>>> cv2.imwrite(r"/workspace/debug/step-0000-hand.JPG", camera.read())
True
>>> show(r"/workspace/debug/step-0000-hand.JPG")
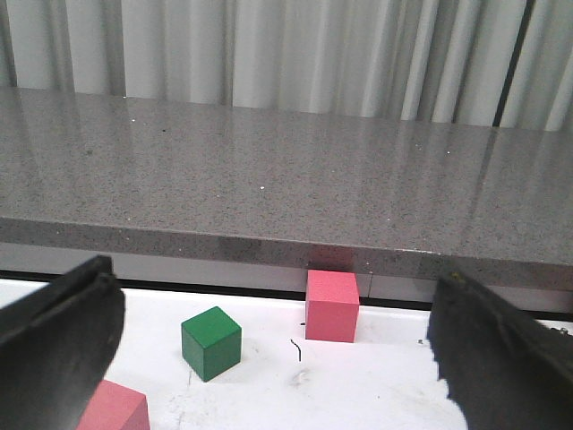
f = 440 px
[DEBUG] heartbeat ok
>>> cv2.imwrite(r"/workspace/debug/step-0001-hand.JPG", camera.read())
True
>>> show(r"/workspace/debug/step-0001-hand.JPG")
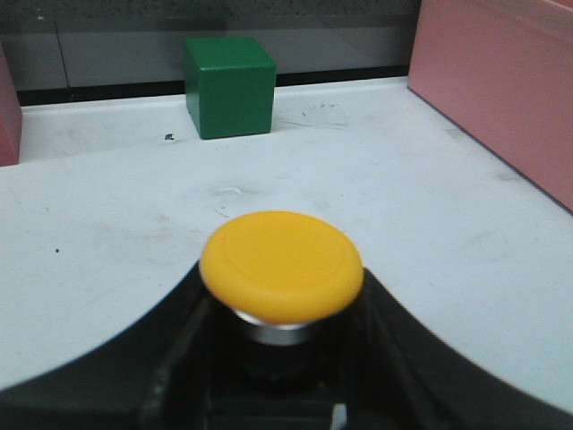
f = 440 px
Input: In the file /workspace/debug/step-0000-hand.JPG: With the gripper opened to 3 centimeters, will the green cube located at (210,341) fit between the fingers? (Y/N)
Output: N
